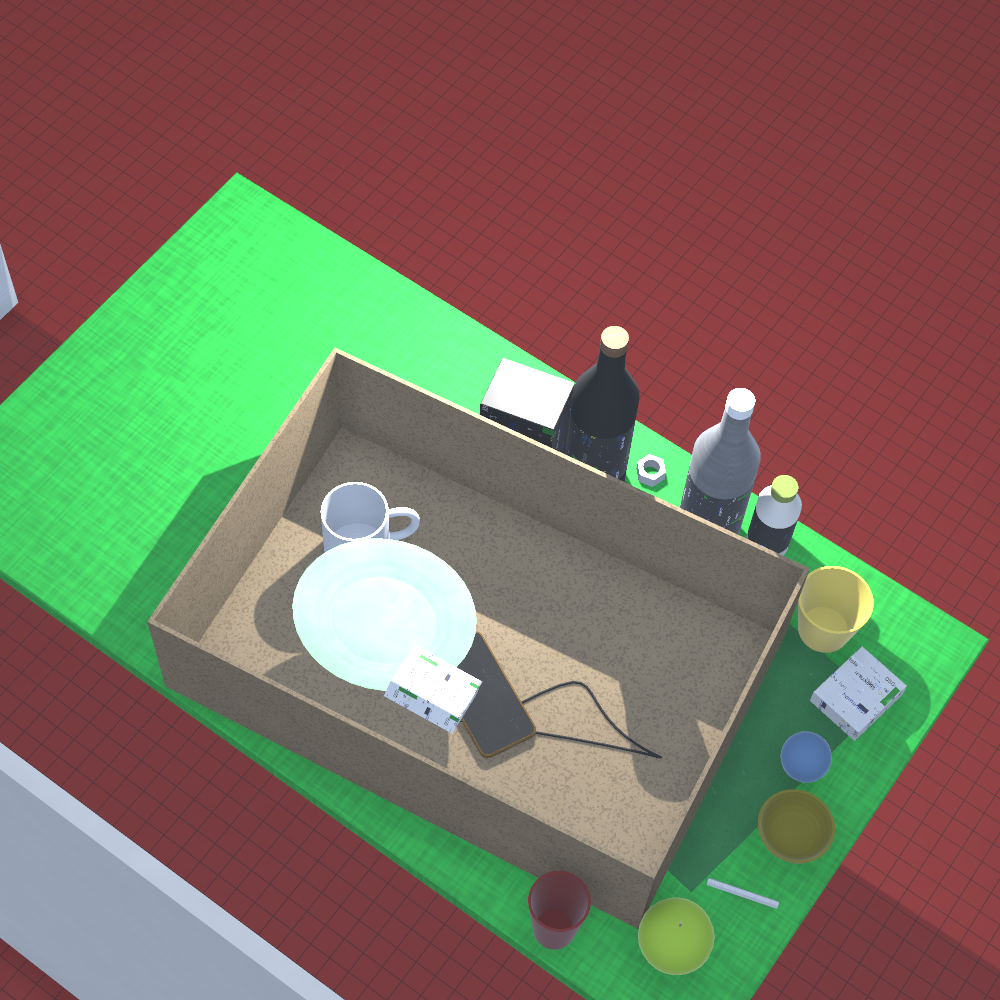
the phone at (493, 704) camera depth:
225cm
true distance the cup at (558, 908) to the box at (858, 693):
43cm
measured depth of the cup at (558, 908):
215cm
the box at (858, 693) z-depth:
226cm
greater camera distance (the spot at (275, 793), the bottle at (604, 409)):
the spot at (275, 793)
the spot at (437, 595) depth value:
223cm
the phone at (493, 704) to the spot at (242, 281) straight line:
67cm
